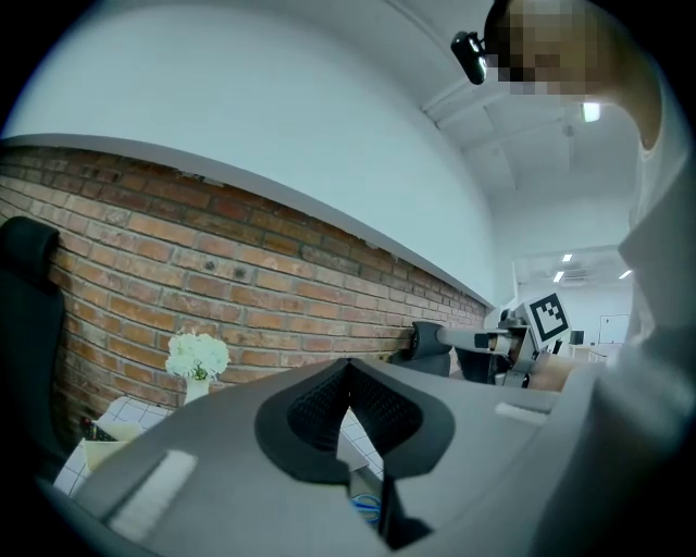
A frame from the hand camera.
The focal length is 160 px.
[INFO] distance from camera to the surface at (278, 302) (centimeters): 46.8
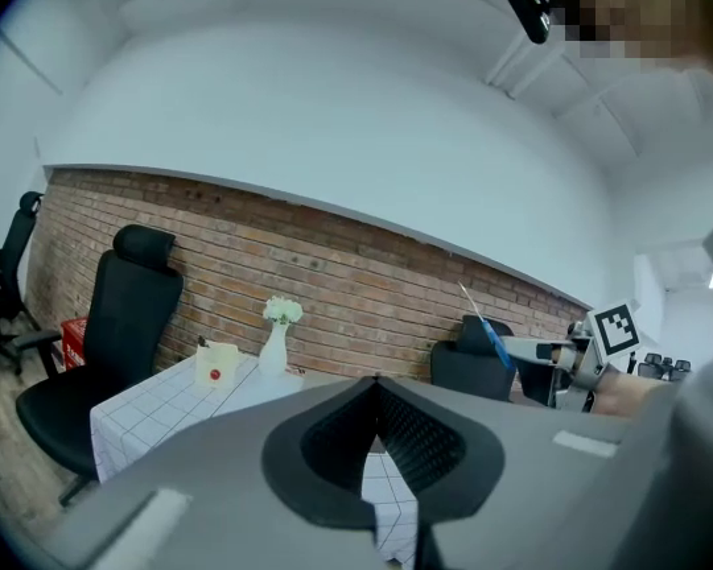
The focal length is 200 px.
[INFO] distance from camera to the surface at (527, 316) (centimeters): 96.0
